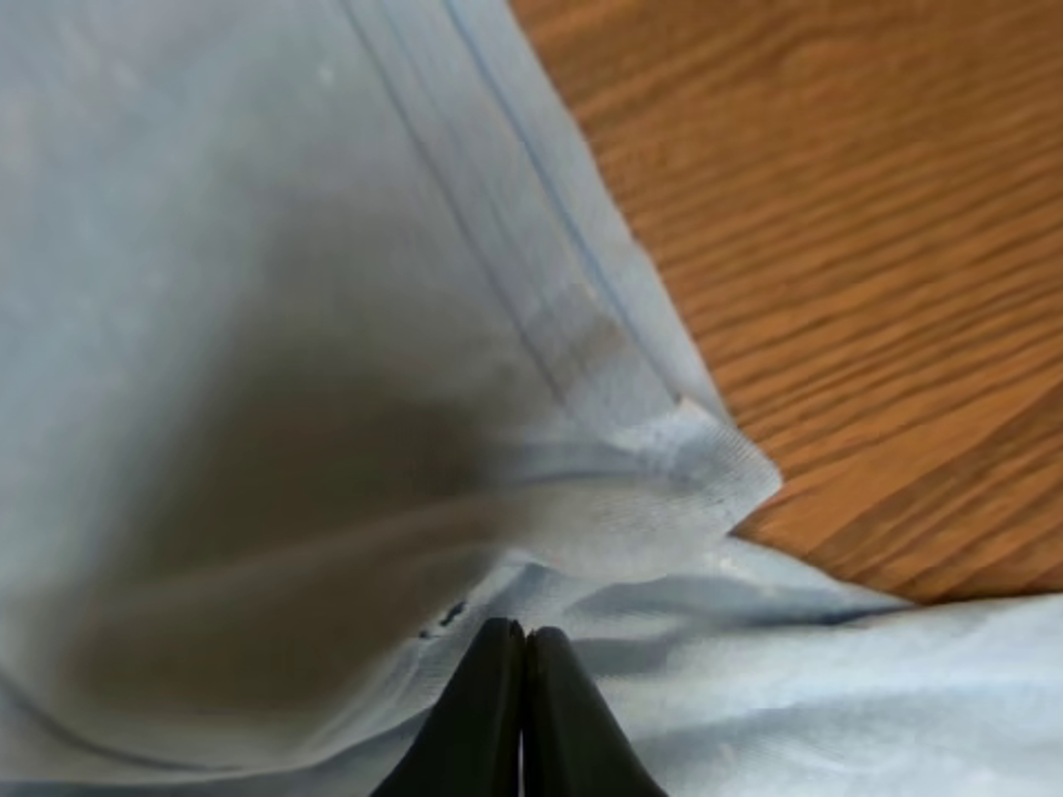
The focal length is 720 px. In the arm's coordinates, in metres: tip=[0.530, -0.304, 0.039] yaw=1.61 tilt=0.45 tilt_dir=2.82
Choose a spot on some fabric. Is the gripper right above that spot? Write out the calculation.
Fabric: pixel (271, 412)
Where the gripper would land: (487, 574)
Error right in the image ≈ -0.039 m
Error up in the image ≈ 0.030 m
Image right, in the arm's axes = (cos(yaw), sin(yaw)) = (cos(1.61), sin(1.61)) = (-0.039, 0.999)
Image up, in the arm's axes = (-sin(yaw), cos(yaw)) = (-0.999, -0.039)
Move = error right * image right + error up * image up = -0.039 * (-0.039, 0.999) + 0.030 * (-0.999, -0.039) = (-0.028, -0.040) m
Target = tip + move = (0.530, -0.304) + (-0.028, -0.040) = (0.502, -0.344) m
Length of the move = sqrt((-0.028)^2 + (-0.040)^2) = 0.049 m
Lined up (within 0.02 m)? 0.049 >= 0.02, so no
